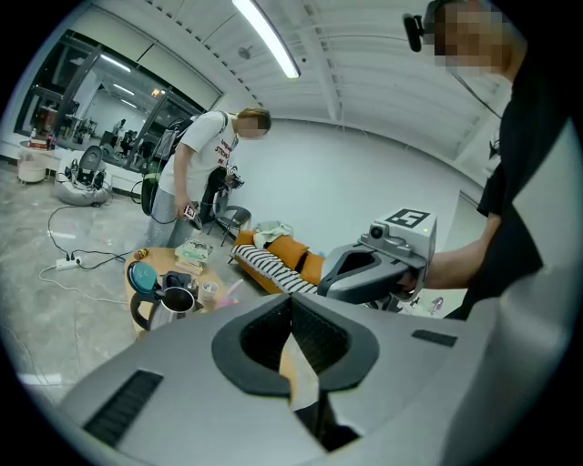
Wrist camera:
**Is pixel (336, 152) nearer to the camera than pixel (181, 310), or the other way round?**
Pixel (181, 310).

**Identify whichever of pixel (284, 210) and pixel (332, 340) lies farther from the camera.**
Pixel (284, 210).

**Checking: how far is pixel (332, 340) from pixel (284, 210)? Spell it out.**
Seven feet.

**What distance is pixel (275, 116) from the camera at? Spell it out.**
Eight feet.

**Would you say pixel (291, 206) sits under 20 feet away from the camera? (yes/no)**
Yes.

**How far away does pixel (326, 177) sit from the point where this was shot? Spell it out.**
Seven feet.

